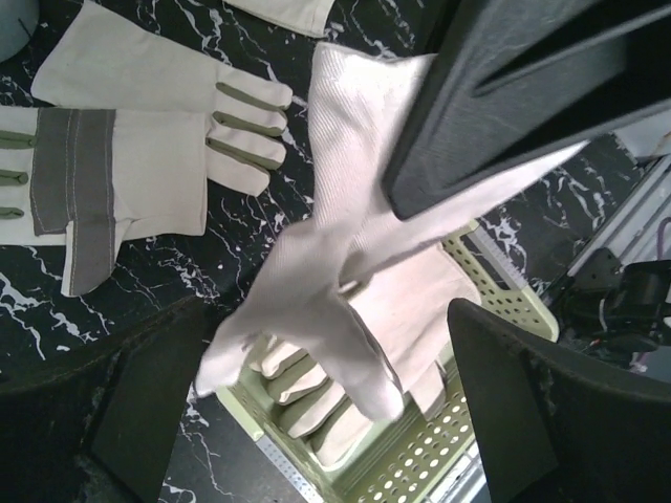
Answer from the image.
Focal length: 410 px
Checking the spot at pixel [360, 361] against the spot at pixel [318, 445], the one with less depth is the spot at pixel [360, 361].
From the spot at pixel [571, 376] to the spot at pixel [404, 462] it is 39.1 cm.
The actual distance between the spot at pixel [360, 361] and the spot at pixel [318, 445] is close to 29.6 cm.
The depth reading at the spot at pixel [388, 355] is 43.8 cm.
